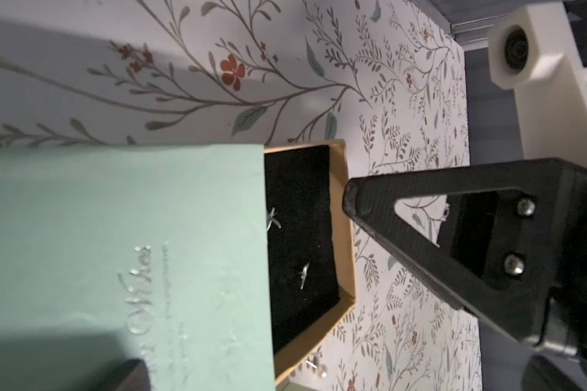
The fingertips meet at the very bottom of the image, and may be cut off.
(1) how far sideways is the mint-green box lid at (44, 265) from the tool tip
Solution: Left by 6.1 cm
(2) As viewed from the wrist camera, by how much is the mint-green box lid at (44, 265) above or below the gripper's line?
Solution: Up by 3.4 cm
